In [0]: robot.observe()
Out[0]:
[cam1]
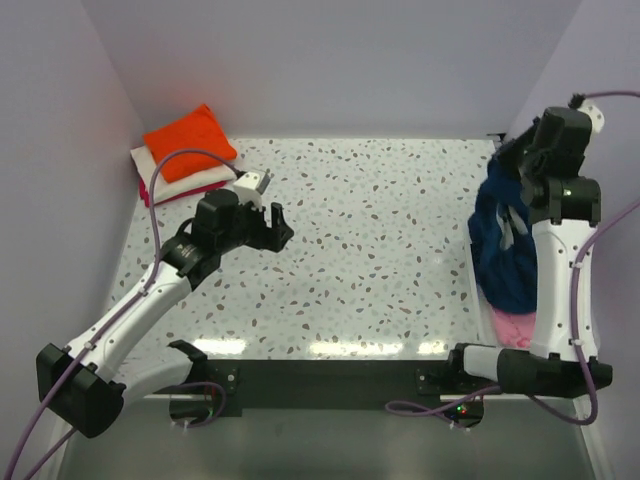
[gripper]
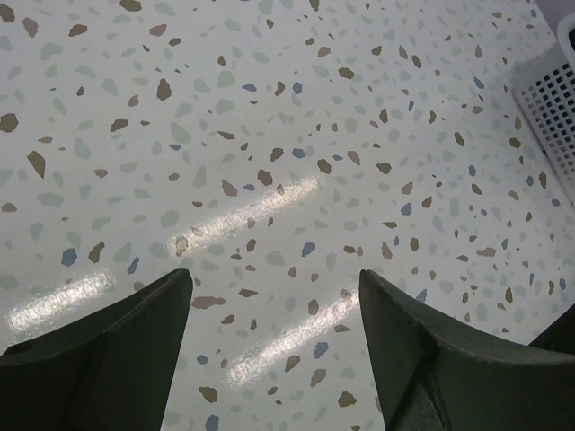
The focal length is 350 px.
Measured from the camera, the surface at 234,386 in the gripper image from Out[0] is 32.4 centimetres away.
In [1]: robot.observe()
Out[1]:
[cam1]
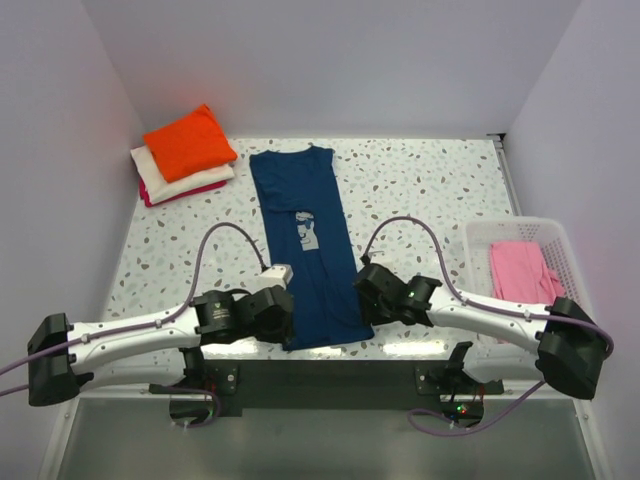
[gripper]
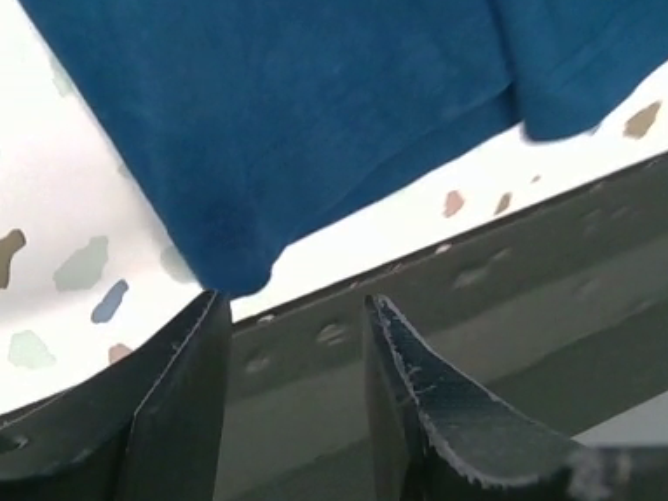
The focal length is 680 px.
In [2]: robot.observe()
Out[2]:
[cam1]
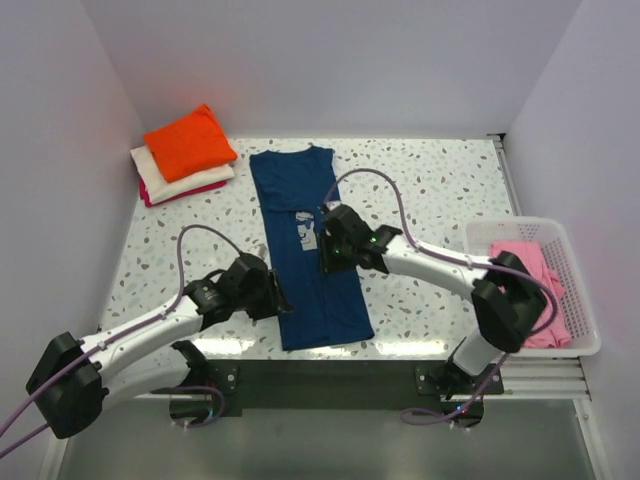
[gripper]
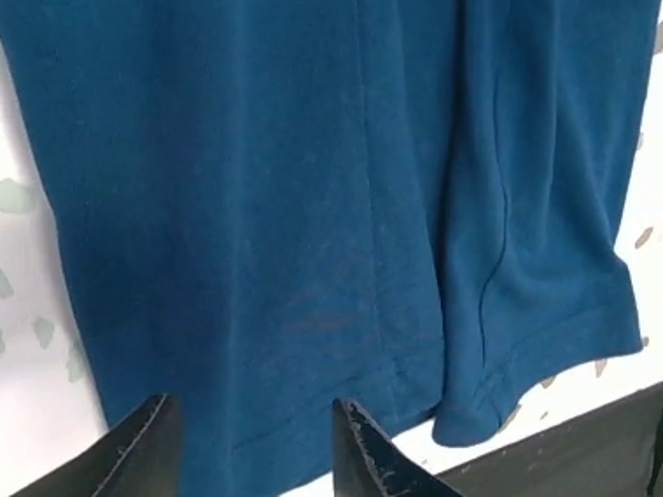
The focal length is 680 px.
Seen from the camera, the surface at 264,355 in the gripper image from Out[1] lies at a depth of 23.4 centimetres.
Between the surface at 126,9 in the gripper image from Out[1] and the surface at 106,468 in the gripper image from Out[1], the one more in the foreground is the surface at 106,468 in the gripper image from Out[1].
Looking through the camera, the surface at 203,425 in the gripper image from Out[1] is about 11.3 centimetres away.
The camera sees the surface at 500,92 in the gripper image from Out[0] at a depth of 50.7 centimetres.
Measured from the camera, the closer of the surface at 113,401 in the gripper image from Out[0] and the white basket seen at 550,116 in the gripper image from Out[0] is the surface at 113,401 in the gripper image from Out[0].
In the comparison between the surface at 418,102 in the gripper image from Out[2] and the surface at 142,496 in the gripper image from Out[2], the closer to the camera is the surface at 142,496 in the gripper image from Out[2].
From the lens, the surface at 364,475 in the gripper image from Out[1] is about 26.3 centimetres away.
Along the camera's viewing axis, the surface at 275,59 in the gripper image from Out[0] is 40.8 centimetres out.
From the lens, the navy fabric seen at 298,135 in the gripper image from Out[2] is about 18.7 centimetres away.
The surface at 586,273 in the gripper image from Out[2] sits 28.4 centimetres from the camera.
